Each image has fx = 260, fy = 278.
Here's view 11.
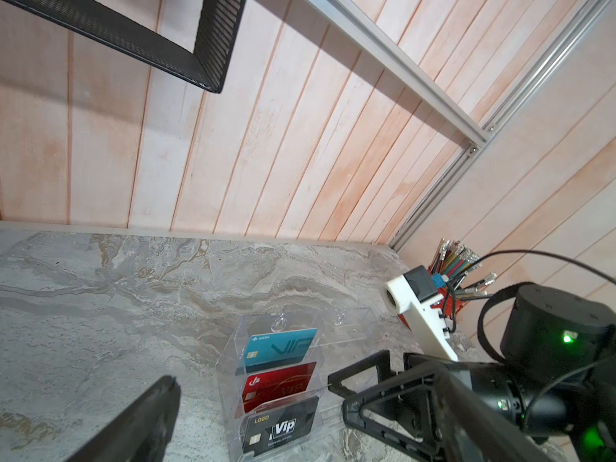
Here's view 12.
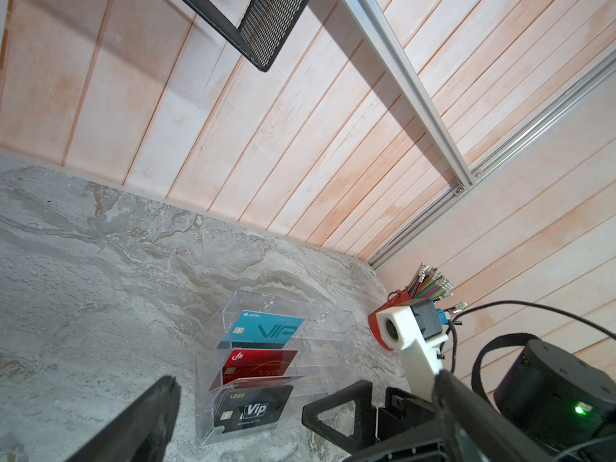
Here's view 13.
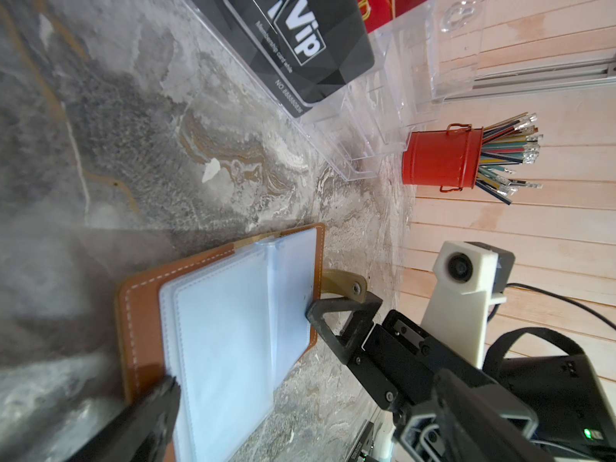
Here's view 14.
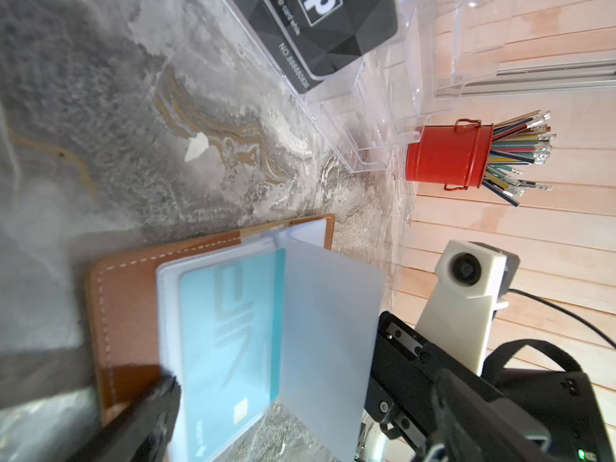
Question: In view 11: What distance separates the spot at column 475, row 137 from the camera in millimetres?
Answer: Approx. 670 millimetres.

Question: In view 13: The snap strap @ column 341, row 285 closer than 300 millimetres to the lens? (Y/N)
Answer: Y.

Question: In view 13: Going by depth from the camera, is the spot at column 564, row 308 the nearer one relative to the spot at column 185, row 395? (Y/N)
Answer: N.

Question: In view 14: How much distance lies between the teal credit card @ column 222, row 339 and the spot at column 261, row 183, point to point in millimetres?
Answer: Approx. 72 millimetres.

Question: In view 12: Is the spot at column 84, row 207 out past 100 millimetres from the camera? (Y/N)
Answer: Y.

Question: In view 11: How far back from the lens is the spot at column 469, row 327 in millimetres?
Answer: Approx. 720 millimetres.

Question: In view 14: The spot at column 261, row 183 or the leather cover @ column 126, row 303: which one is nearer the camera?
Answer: The leather cover @ column 126, row 303.

